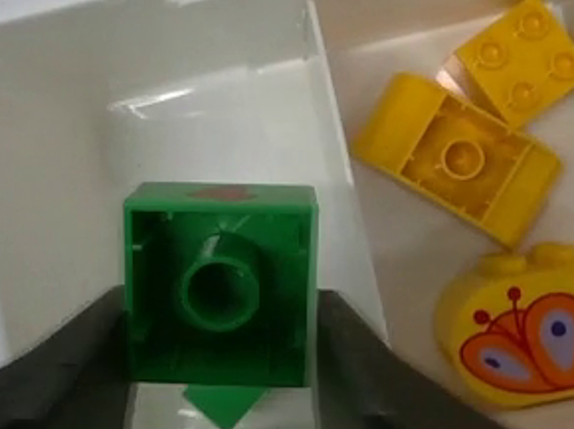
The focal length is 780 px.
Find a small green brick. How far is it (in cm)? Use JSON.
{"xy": [220, 254], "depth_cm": 12.7}
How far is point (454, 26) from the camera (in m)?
0.261
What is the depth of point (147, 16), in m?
0.199
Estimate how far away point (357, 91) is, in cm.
26.4
